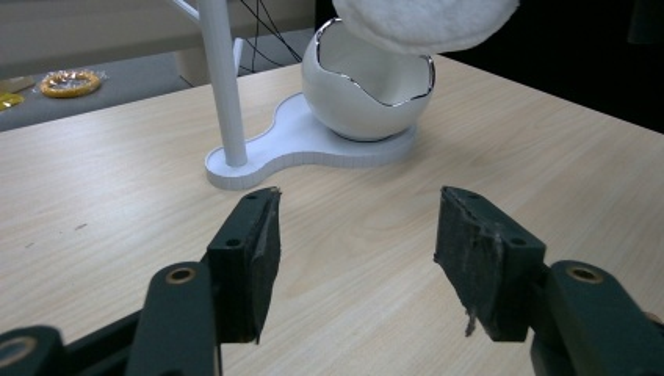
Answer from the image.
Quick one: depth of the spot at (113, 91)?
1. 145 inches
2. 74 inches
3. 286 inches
2.

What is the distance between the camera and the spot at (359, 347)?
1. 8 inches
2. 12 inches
1.

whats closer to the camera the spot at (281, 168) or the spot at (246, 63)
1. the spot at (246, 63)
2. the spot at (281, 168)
2.

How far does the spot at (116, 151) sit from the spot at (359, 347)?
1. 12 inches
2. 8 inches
1.

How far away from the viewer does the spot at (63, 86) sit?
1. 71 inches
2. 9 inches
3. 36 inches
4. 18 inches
1.

